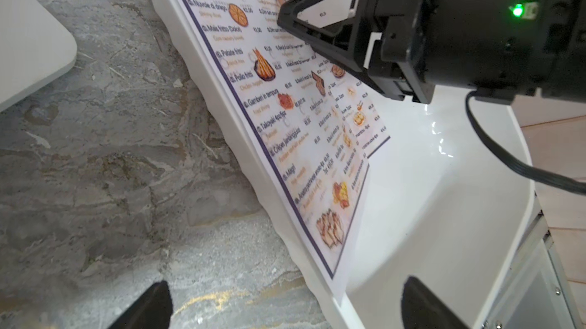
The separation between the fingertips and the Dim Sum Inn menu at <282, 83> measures 12 cm.
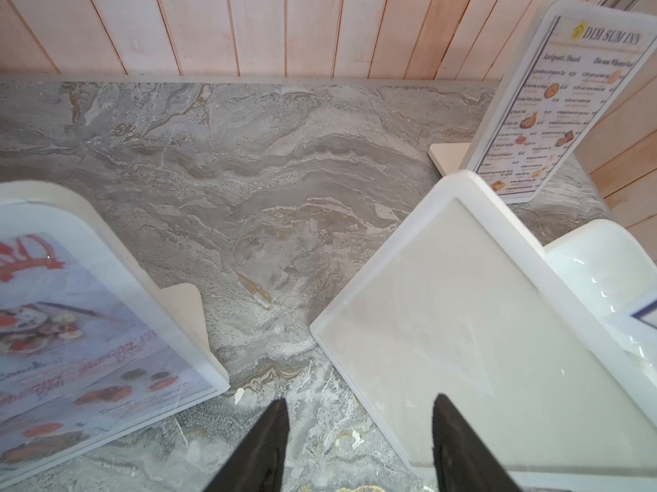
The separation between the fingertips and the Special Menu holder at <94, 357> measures 14 cm.
